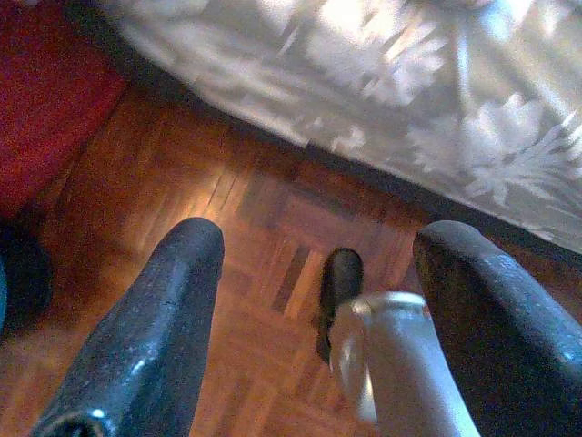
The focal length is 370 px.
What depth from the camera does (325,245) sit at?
25.19 inches

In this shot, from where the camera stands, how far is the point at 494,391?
6.7 cm

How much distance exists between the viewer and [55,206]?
0.631m

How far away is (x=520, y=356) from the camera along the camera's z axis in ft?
0.197

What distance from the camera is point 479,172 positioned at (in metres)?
0.334

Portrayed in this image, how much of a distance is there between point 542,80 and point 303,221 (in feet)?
1.431

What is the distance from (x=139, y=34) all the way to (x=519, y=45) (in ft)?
1.092

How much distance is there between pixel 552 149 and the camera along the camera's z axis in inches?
10.88

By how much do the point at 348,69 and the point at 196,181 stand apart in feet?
1.357

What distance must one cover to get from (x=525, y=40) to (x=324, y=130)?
0.689ft

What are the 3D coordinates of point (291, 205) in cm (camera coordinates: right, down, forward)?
(-0.1, -2.5, 63.8)

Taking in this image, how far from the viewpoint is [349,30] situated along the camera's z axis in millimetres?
249

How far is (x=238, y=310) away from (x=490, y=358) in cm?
60.0

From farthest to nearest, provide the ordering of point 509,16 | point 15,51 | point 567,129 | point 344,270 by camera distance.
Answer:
1. point 344,270
2. point 15,51
3. point 567,129
4. point 509,16

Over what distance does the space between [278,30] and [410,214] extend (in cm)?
44.9

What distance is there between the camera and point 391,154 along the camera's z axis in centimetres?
39.8

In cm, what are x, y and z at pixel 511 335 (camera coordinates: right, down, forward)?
(3.8, 2.0, 6.2)

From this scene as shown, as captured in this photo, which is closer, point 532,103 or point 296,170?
point 532,103

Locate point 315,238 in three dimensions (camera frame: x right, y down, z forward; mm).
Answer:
(41, 32, 639)

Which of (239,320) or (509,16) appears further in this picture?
(239,320)

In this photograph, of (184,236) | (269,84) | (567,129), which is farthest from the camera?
(269,84)

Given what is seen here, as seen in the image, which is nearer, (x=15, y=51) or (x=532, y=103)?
(x=532, y=103)

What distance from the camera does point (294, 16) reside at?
25.3cm
